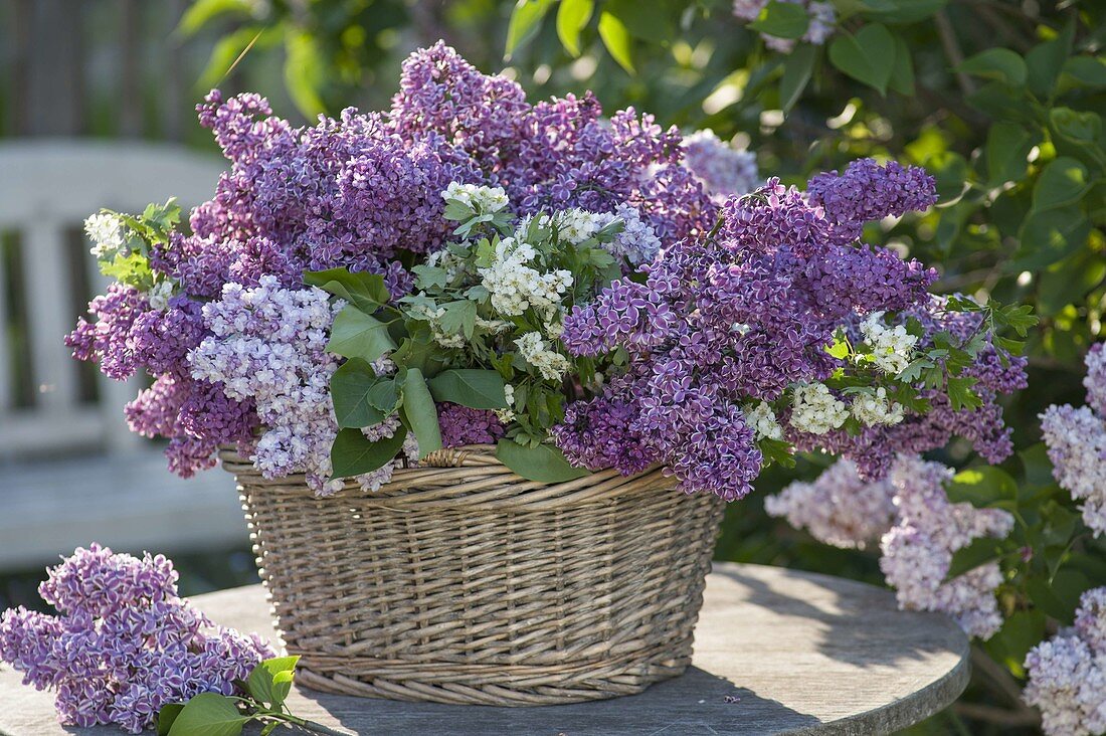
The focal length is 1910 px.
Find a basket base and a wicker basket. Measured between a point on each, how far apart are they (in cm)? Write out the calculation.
Basket base: pixel (488, 685), depth ≈ 150.5 cm
Wicker basket: pixel (483, 582), depth ≈ 146.3 cm
Difference in the image plane ≈ 8.6 cm
Depth difference = 150.5 - 146.3 = 4.2 cm
Straight-line distance = sqrt(difference in the image plane^2 + depth difference^2) = sqrt(8.6^2 + 4.2^2) = 9.6 cm
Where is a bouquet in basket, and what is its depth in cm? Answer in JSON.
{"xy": [533, 303], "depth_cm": 136.6}
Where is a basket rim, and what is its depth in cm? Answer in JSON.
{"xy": [457, 485], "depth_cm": 142.5}
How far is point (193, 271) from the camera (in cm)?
146.8
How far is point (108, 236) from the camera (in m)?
1.478
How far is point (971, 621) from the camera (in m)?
1.766
